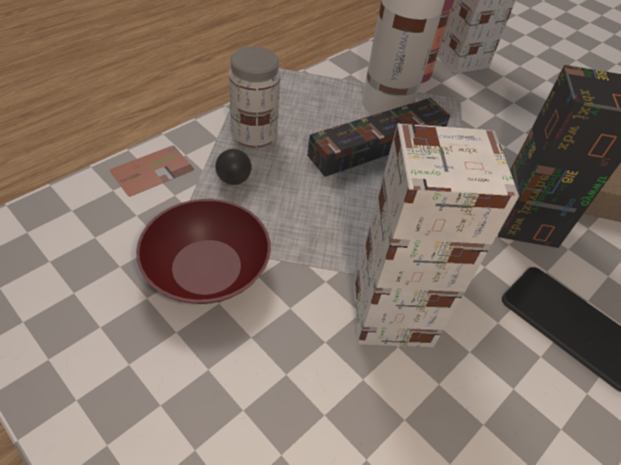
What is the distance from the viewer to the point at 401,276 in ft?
1.38

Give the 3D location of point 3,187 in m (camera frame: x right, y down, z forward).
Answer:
(-0.967, -0.142, 1.647)

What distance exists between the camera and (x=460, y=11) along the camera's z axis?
783mm

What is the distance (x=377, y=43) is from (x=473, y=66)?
0.24 metres

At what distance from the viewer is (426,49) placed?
668 mm

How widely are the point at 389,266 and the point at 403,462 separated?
17.0cm

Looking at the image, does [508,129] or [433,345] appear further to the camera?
[508,129]

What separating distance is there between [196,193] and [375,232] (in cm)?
25.8

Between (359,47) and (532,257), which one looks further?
(359,47)

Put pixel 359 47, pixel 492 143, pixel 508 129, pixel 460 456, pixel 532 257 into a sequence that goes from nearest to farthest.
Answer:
pixel 492 143
pixel 460 456
pixel 532 257
pixel 508 129
pixel 359 47

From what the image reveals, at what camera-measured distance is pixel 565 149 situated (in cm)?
50.7

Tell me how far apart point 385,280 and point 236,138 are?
1.083ft

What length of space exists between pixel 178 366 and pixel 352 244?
0.23 meters

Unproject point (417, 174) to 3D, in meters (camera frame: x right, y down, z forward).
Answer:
(0.072, -0.039, 0.353)

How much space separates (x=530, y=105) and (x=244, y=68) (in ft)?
1.51

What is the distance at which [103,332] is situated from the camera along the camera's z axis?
0.49 metres

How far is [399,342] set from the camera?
0.50m

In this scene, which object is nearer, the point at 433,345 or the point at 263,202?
the point at 433,345

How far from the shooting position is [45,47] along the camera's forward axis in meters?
2.16

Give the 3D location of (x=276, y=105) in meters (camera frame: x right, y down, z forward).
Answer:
(-0.042, -0.156, 0.638)

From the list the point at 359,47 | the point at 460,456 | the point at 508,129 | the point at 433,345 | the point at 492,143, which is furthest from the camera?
the point at 359,47

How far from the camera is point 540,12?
3.287 feet

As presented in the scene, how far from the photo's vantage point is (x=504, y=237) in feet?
2.01
